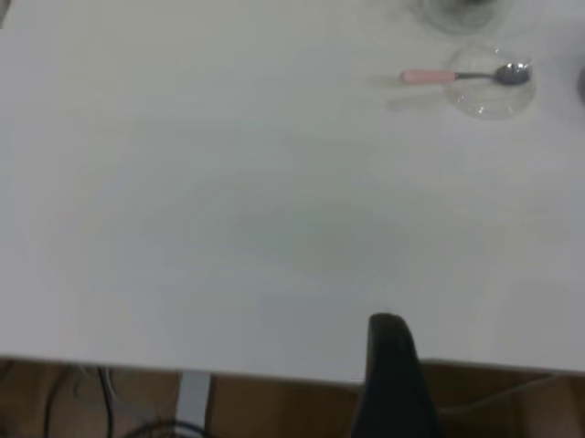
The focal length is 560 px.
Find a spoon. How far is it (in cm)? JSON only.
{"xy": [510, 73], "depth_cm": 56.2}
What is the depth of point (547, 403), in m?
1.24
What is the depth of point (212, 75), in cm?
56.8
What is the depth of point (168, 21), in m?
0.59
